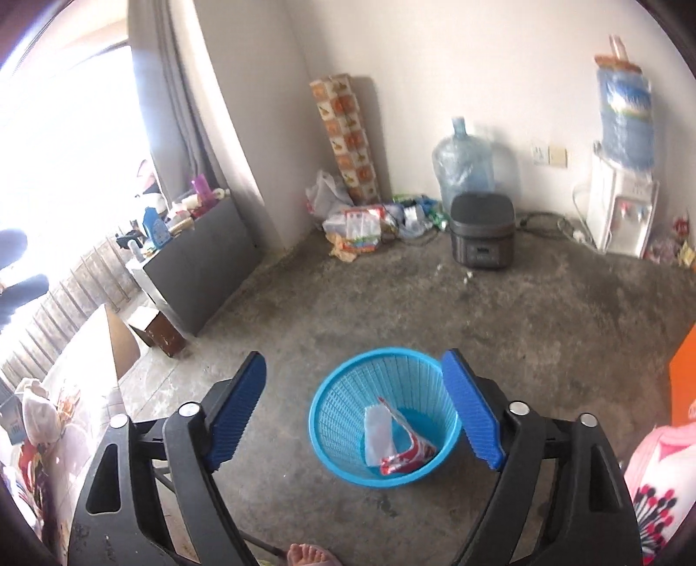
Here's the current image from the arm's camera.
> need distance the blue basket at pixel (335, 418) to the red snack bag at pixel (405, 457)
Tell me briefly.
That's roughly 5.9 inches.
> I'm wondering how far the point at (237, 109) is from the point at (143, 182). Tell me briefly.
About 32.3 inches apart.
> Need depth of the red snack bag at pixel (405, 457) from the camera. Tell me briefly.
The depth is 15.5 inches.
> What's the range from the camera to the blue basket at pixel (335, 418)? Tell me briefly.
About 18.3 inches.
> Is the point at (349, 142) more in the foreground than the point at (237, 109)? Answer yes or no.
no
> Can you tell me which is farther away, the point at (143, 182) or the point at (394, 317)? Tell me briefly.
It's the point at (143, 182).
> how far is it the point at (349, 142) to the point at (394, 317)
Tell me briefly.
I'd say 36.2 inches.
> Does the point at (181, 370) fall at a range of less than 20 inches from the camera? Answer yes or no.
no
